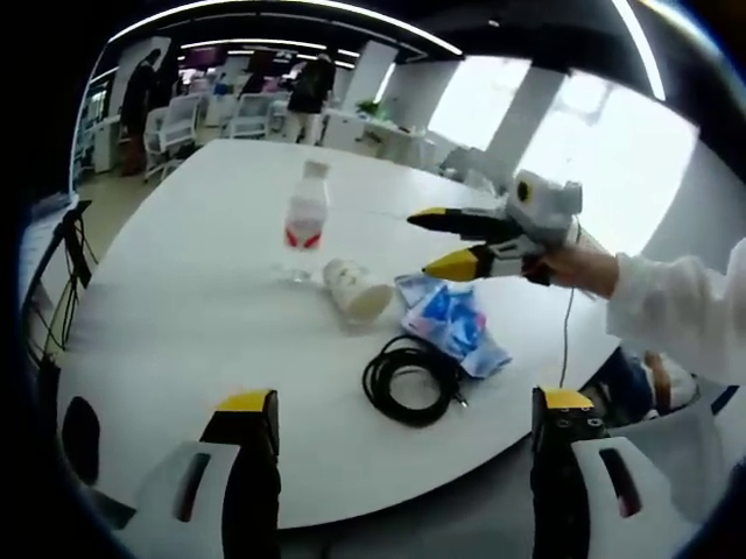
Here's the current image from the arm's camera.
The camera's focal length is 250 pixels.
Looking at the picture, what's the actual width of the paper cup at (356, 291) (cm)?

Looks like 6.3 cm.

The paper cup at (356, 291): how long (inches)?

That's around 3.7 in.

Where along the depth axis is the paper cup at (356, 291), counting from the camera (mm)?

I'd say 293 mm.

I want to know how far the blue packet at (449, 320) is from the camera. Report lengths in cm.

Around 32.0 cm.

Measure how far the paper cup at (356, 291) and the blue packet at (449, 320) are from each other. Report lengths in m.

Somewhere around 0.127 m.

